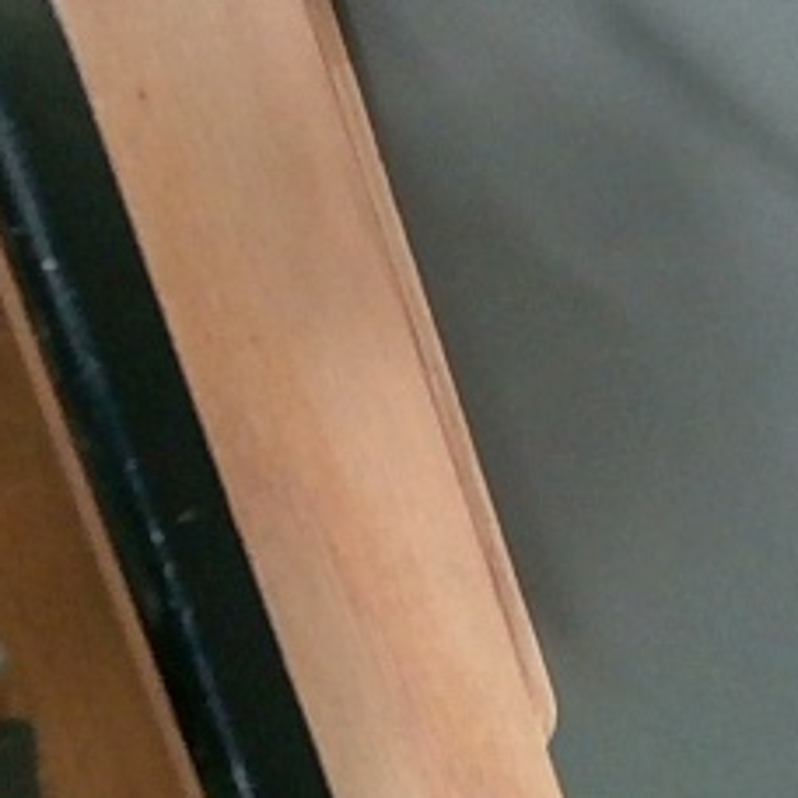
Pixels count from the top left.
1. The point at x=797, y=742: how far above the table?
Its height is 0.0 in.
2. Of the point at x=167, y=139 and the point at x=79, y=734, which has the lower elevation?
It's the point at x=167, y=139.
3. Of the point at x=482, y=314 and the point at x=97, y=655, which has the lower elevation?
The point at x=482, y=314 is lower.
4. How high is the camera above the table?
It's 14.7 in up.
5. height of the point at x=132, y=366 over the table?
It's 10.9 in up.
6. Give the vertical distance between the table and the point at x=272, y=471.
Its height is 8.2 in.
